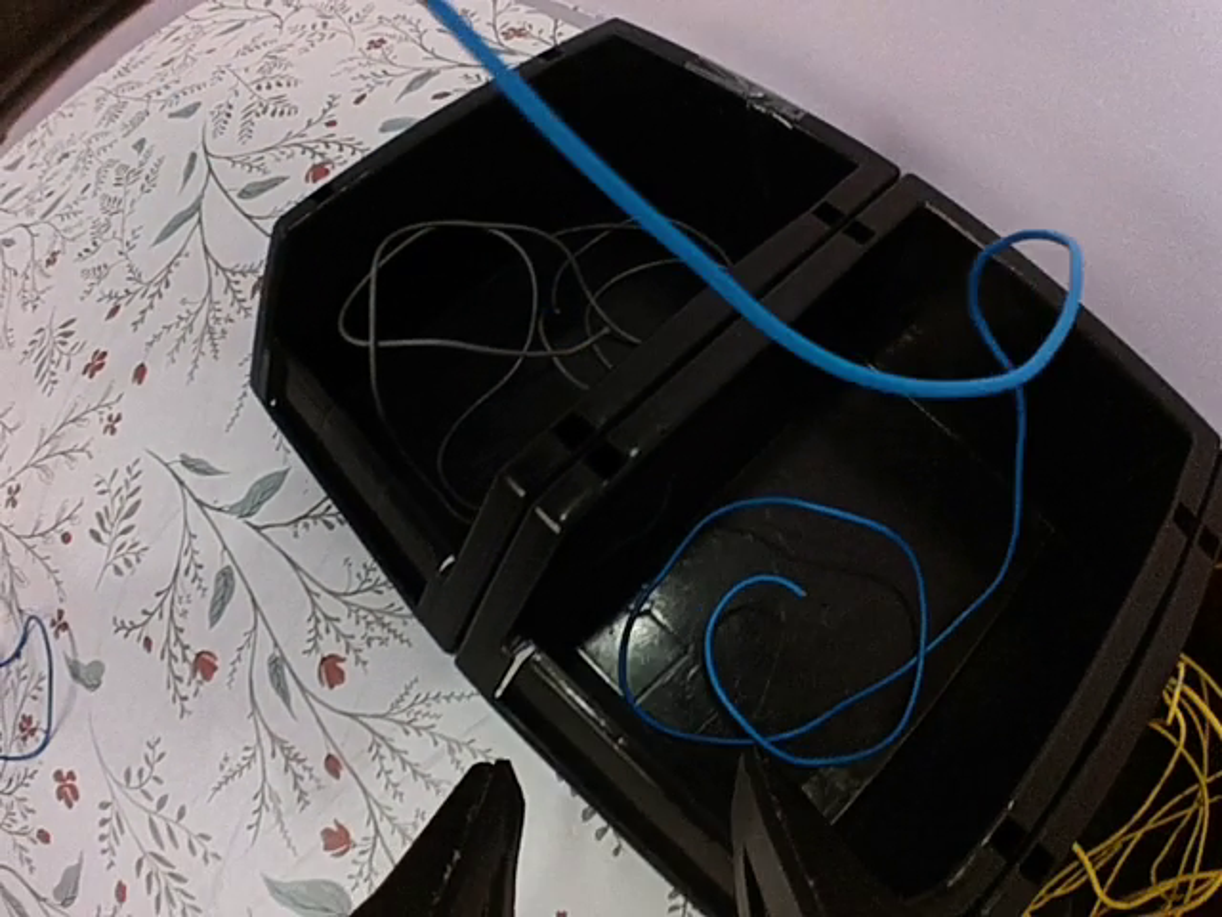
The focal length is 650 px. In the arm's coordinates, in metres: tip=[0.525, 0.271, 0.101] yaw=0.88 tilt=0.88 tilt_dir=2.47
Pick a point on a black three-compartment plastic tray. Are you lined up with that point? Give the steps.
Black three-compartment plastic tray: at (556, 470)
Where the gripper would land, going straight down: (628, 773)
Offset right in the image ≈ -0.011 m
Offset up in the image ≈ 0.061 m
Image right, in the arm's axes = (cos(yaw), sin(yaw)) = (cos(0.88), sin(0.88)) = (0.637, 0.771)
Image up, in the arm's axes = (-sin(yaw), cos(yaw)) = (-0.771, 0.637)
Move = offset right · image right + offset up · image up = -0.011 · (0.637, 0.771) + 0.061 · (-0.771, 0.637) = (-0.054, 0.030) m
Goal = tip + move = (0.525, 0.271) + (-0.054, 0.030) = (0.471, 0.301) m
Distance to move = √((-0.054)² + 0.030²) = 0.062 m
Lined up (within 0.02 m)? 0.062 ≥ 0.02, so no
